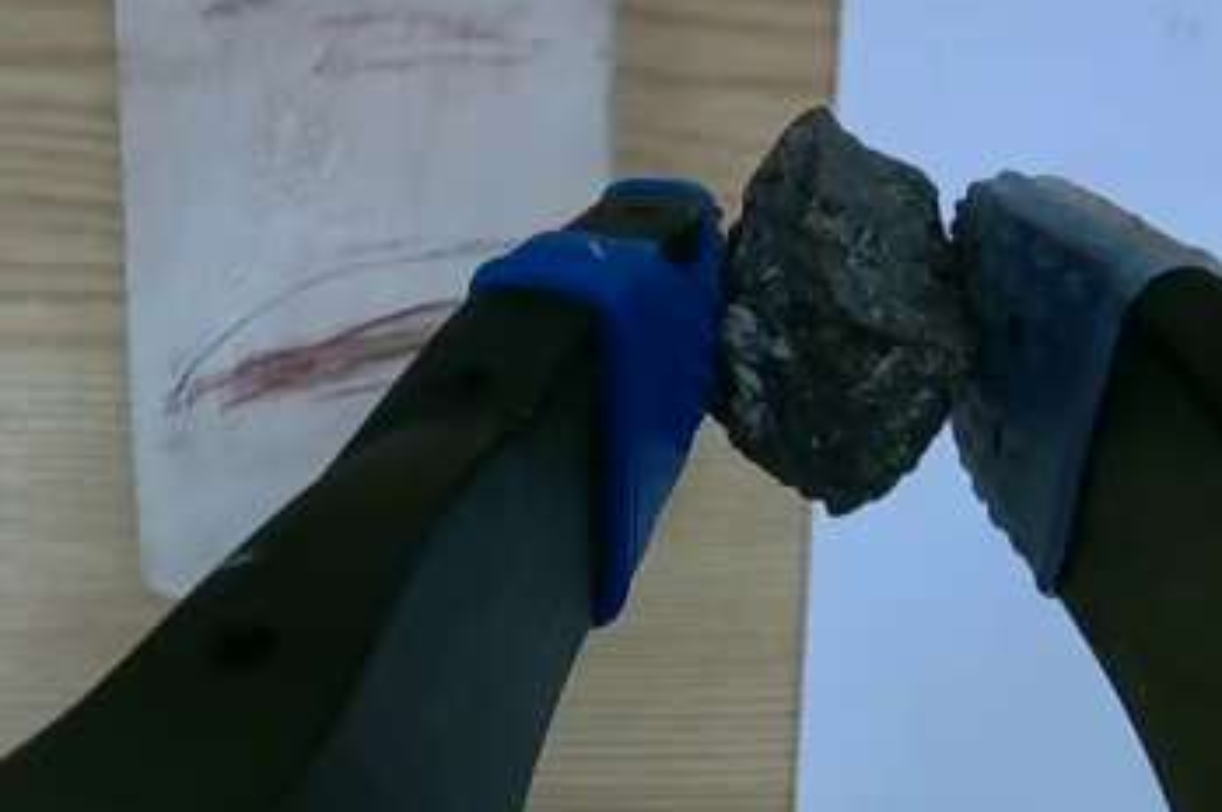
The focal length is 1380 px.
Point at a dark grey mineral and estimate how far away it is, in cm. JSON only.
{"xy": [845, 348], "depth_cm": 12.3}
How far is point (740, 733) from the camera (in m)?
0.21
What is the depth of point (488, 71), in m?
0.18
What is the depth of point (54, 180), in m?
0.19
